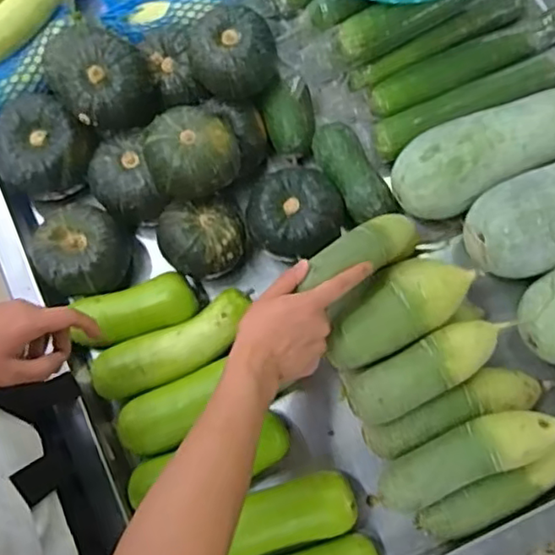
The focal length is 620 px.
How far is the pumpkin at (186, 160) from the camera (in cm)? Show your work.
Edges: (143, 154), (241, 154)
Physical span ~ 11.2 cm
Span in the image = 241 - 143 = 98 px
Depth = focal length * physical span / span in the image = 620 * 11.2 / 98 = 70.9 cm
